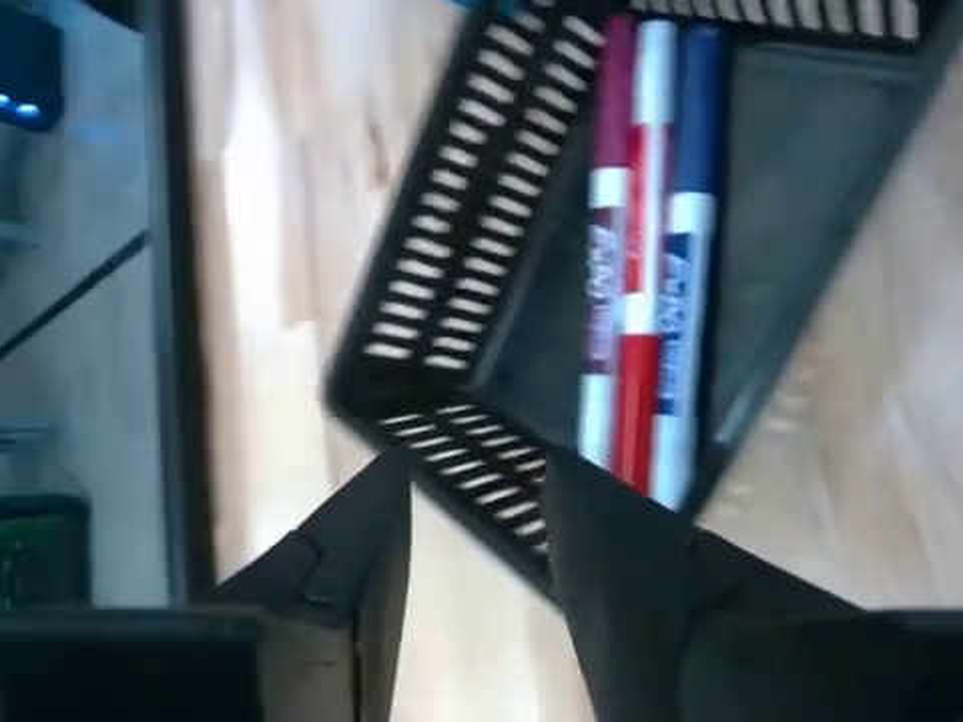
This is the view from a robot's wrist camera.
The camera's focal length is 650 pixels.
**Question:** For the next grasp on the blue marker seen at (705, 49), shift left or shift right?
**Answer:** right

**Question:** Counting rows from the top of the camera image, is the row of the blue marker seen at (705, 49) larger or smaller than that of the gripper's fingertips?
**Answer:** smaller

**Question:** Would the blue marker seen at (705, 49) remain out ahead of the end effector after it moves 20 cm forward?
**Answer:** no

